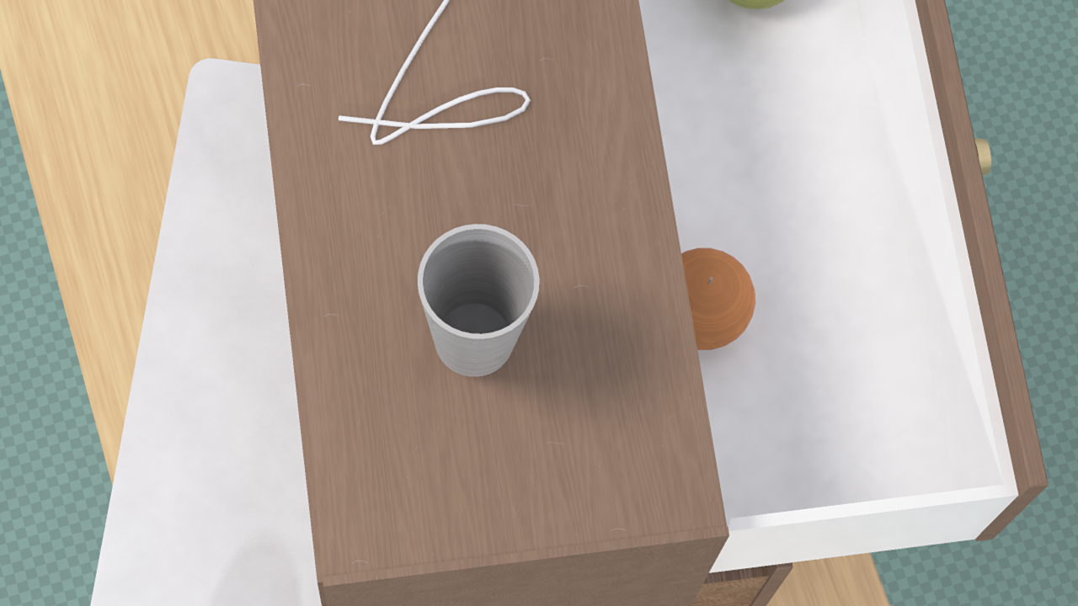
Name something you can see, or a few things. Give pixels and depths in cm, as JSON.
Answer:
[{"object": "cup", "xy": [477, 295], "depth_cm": 145.2}]

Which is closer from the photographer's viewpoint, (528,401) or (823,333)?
(528,401)

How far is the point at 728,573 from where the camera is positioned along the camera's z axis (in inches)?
63.73

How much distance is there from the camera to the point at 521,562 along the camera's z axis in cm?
141.7

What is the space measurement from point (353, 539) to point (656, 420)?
20.1 centimetres

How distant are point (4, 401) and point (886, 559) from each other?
3.400 ft

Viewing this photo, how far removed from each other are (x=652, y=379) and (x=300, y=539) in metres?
0.400

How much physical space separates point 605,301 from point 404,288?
127 mm

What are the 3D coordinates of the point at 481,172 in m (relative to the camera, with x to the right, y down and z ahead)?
(-0.037, -0.084, 1.496)

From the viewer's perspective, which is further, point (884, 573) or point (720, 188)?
point (884, 573)

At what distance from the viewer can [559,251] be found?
1481mm

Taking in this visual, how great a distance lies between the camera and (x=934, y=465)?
5.284 ft

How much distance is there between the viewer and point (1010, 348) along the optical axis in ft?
4.867

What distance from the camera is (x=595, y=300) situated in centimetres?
147.2

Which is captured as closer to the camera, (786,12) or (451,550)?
(451,550)

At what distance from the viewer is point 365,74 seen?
4.967 feet

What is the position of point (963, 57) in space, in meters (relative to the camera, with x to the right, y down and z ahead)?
(0.529, -0.306, 2.912)

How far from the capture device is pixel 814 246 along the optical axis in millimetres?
1659
